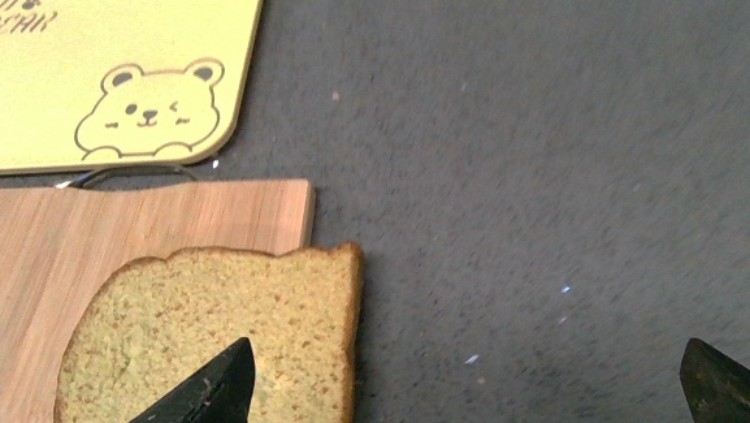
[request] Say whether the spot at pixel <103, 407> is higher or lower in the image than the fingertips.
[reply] Lower.
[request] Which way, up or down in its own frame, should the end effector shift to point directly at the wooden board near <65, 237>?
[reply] Down.
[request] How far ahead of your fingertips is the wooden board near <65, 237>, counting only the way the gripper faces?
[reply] 18.8 cm.
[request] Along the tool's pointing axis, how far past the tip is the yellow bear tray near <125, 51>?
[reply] 34.6 cm.
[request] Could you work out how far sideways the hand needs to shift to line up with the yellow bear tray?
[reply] Left 23.8 cm.
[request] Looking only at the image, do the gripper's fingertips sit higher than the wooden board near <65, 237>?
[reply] No.
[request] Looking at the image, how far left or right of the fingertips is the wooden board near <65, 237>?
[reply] Left 21.8 cm.
